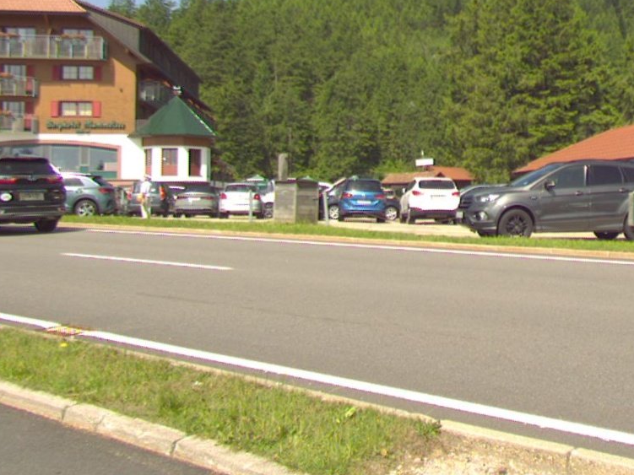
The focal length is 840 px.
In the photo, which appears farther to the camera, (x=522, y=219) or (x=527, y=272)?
(x=522, y=219)

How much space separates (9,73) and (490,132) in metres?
40.2

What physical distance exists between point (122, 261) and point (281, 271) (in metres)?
3.10

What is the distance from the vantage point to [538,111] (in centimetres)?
6545

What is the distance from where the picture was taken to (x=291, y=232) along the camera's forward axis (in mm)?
16738

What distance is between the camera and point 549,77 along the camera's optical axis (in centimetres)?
6288

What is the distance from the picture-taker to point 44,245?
1677cm

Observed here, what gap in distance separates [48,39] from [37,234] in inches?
2180

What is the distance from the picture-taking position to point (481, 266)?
449 inches

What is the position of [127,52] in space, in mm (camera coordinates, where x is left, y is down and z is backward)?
(14780, -14486, -70873)

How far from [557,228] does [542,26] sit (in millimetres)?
51301

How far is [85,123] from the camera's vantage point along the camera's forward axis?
72720 mm

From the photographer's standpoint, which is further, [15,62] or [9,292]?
[15,62]

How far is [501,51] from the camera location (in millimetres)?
67121

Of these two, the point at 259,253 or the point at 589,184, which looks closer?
the point at 259,253

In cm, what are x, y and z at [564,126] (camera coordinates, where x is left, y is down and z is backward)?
(-1966, -839, -6465)

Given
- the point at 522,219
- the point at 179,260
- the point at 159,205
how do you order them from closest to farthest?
the point at 179,260
the point at 522,219
the point at 159,205

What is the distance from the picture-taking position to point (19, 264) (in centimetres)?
1341

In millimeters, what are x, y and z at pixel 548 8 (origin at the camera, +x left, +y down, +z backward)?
(-17777, -17211, -62260)

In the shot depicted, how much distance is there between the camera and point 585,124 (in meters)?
65.5

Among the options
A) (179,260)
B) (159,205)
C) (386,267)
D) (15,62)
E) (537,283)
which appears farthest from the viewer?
(15,62)

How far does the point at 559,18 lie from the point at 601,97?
911 centimetres

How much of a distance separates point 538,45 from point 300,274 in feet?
185
